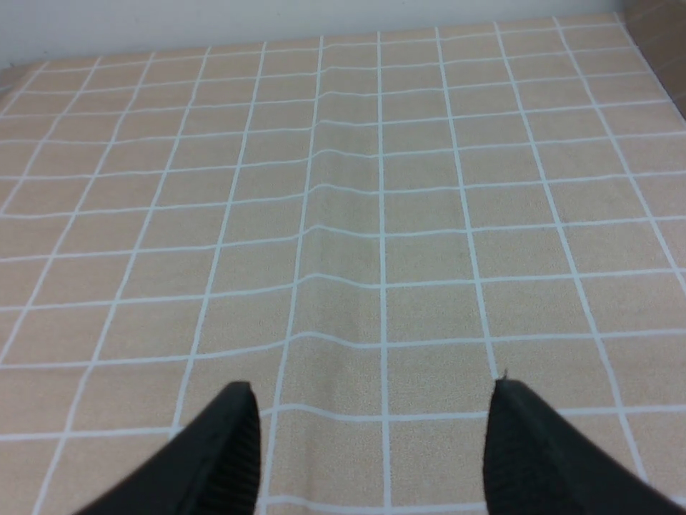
**What depth would a depth sensor at the camera report for point column 509, row 388?
(A) 37 millimeters (B) 111 millimeters (C) 53 millimeters (D) 77 millimeters**
B

**What depth would a depth sensor at the camera report for point column 210, row 292?
(A) 1361 millimeters (B) 339 millimeters (C) 857 millimeters (D) 539 millimeters**
B

**What depth would a depth sensor at the camera report for point column 279, row 229?
(A) 730 millimeters (B) 187 millimeters (C) 370 millimeters**
C

**What depth would a depth sensor at the camera report for point column 212, row 127?
(A) 948 millimeters (B) 461 millimeters**
B

**What depth would a depth sensor at the camera report for point column 326, row 155?
(A) 1543 millimeters (B) 803 millimeters (C) 2965 millimeters (D) 418 millimeters**
D

**What depth would a depth sensor at the camera report for point column 603, row 335?
(A) 291 millimeters (B) 151 millimeters**
A

**In this photo, does point column 256, row 61 lie less than 840 millimeters from the point the shot was taken from?
(A) Yes (B) No**
A

